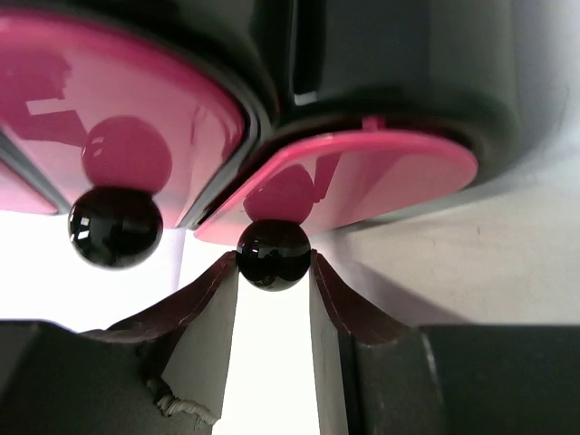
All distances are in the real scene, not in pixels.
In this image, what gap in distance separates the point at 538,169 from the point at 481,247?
0.93 inches

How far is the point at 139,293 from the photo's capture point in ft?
2.641

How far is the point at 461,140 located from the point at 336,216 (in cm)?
6.0

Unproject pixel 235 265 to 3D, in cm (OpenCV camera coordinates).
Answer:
(-2.1, 1.7, 13.7)

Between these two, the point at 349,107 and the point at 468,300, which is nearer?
the point at 349,107

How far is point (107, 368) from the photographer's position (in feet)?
0.153

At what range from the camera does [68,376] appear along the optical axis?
0.130 ft

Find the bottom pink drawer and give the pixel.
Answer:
[381, 173]

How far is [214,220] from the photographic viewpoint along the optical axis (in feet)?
0.496

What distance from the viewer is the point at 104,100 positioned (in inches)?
2.39

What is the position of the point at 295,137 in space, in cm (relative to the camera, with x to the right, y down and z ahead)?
(0.1, -1.7, 7.2)

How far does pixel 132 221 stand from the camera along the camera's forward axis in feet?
0.376

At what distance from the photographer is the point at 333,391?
0.079 m

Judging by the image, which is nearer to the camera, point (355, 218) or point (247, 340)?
point (355, 218)

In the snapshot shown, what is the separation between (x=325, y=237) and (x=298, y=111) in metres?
0.118

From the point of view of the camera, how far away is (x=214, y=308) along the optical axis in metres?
0.098

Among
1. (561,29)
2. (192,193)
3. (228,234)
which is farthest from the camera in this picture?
(228,234)

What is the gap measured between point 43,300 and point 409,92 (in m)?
0.885
